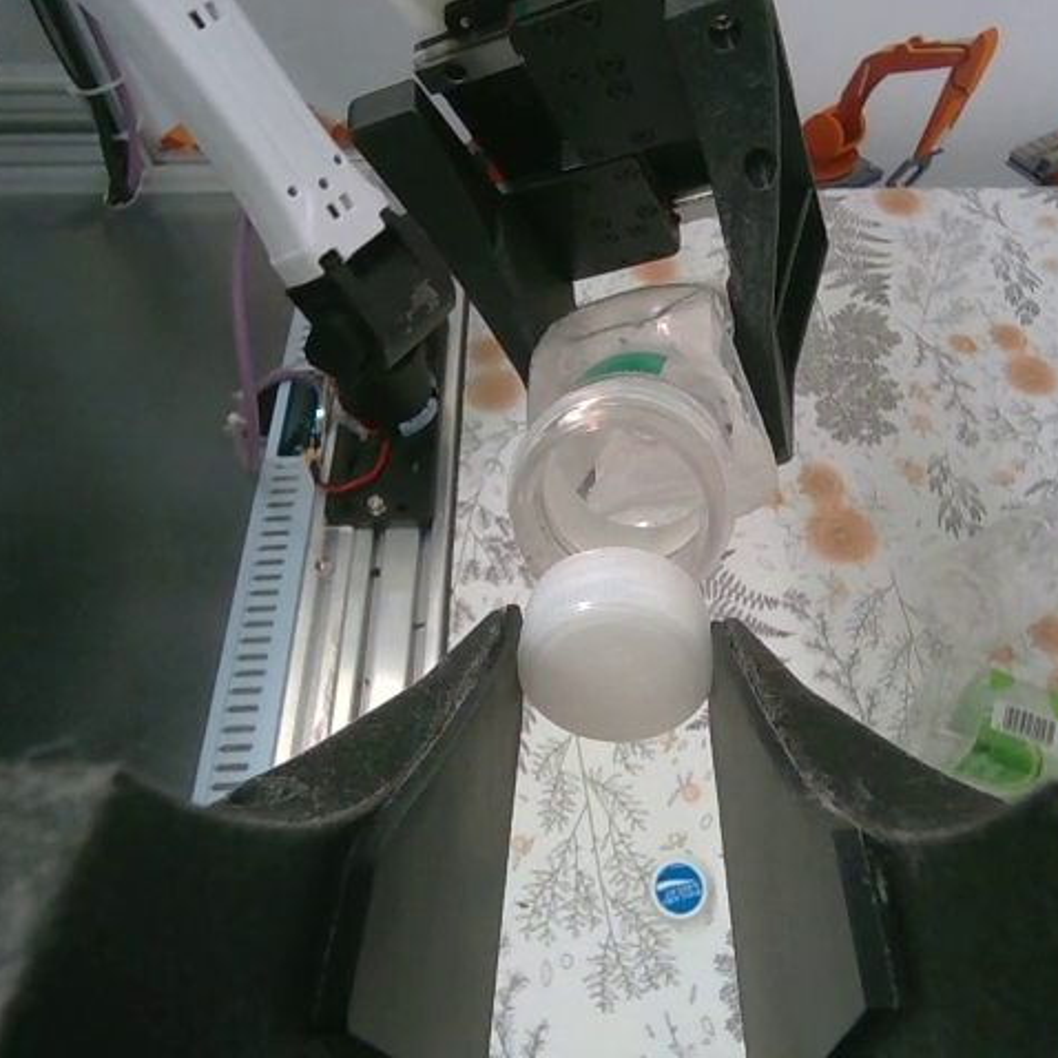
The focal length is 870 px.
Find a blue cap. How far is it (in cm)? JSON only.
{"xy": [678, 882], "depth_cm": 44.0}
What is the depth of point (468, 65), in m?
0.218
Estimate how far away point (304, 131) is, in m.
0.460
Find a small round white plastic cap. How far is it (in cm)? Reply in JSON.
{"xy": [614, 642], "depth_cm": 13.7}
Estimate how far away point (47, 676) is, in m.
0.507
